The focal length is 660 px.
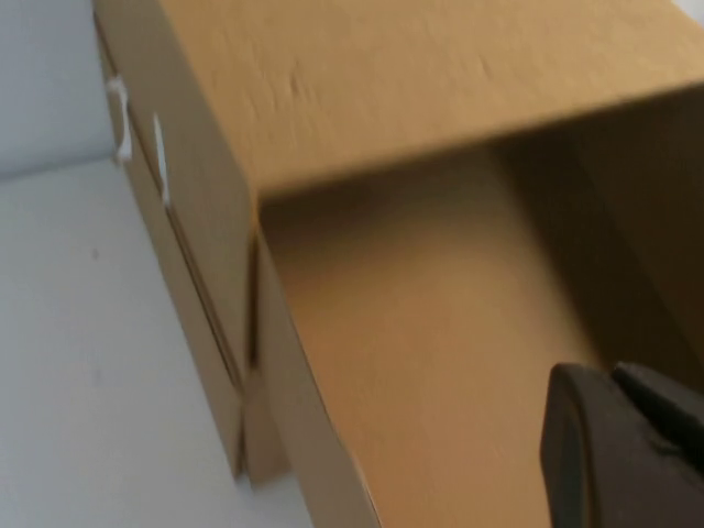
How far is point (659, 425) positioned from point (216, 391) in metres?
0.38

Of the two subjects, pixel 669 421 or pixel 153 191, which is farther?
pixel 153 191

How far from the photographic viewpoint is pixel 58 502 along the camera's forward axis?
454 mm

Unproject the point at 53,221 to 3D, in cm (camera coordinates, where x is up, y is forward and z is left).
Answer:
(4.5, 59.1, 25.7)

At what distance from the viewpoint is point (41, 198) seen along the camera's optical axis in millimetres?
604

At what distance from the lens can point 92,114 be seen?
57.4 cm

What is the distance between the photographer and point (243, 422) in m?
0.38

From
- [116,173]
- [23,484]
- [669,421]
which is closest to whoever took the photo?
[669,421]

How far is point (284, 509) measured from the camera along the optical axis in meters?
0.47

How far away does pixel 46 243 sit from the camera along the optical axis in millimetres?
576

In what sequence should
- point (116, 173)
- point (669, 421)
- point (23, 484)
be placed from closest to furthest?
point (669, 421), point (23, 484), point (116, 173)

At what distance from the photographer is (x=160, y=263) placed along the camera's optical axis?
0.57 m

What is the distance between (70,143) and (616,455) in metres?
0.59

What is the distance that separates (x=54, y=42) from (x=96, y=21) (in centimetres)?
3.6

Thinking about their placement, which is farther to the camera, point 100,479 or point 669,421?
point 100,479

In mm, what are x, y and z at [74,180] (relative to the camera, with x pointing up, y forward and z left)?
(85, 620, 250)

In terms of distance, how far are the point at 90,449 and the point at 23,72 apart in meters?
0.29

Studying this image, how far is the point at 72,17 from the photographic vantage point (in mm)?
499

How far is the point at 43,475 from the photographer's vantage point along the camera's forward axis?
0.46 meters

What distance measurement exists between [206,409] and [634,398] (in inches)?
17.19

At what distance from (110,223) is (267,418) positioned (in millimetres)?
303

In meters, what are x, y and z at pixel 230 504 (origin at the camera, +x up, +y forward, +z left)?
(-0.161, 0.465, 0.079)
